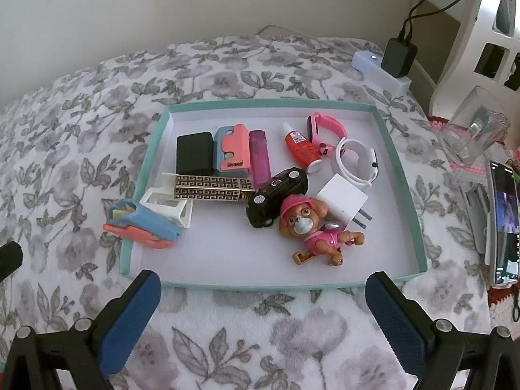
Moving the black adapter over to the gold-patterned bar requires a horizontal shift in the frame to the left.
The black adapter is the target; the vertical direction the gold-patterned bar needs to travel in the image is up.
